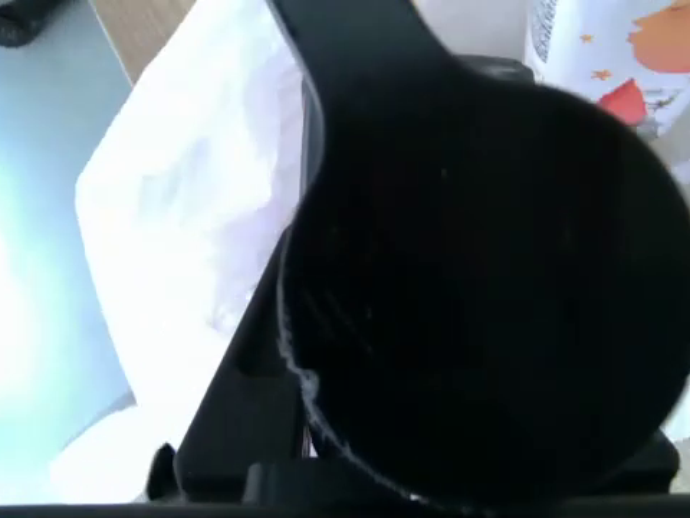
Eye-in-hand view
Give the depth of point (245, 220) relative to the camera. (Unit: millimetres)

184 millimetres

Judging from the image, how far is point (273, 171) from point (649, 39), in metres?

0.123 metres

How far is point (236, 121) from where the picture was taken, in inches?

6.6 inches

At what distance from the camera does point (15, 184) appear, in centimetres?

141.4 centimetres

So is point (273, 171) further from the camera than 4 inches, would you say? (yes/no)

Yes

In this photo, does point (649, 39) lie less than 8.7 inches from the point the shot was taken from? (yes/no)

Yes

